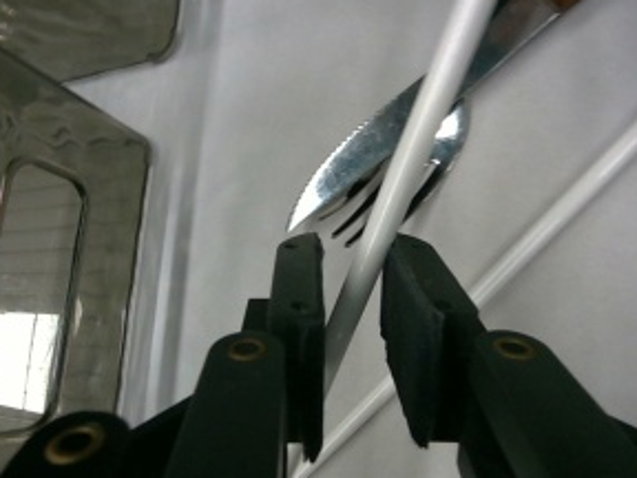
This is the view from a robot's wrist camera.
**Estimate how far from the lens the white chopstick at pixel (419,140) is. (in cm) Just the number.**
9.3

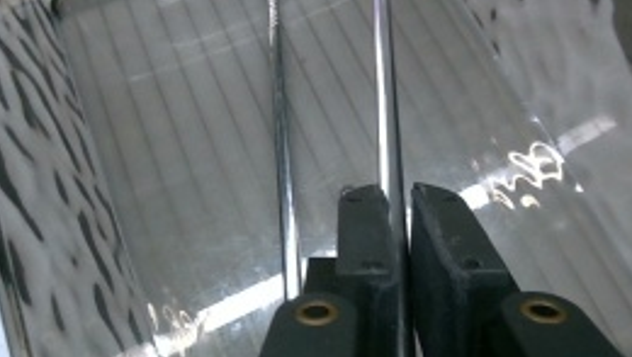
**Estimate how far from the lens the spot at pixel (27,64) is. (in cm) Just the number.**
16.4

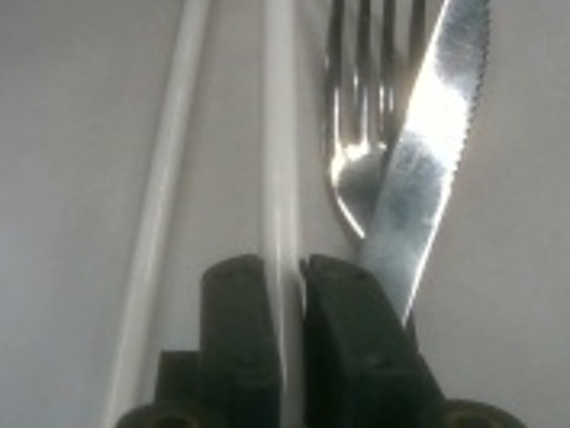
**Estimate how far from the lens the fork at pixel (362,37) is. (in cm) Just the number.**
16.9

